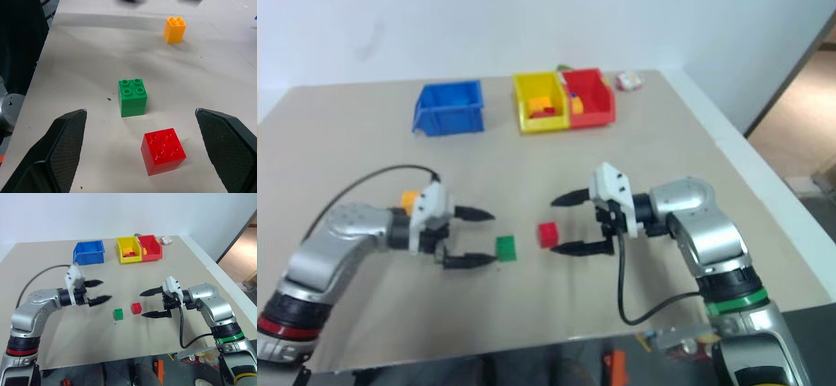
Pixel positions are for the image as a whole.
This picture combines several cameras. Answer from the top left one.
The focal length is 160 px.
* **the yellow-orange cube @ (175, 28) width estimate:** 0.038 m
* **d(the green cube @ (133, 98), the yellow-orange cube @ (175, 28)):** 0.190 m
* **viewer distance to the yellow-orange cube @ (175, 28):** 0.290 m
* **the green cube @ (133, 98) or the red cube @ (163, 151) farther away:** the green cube
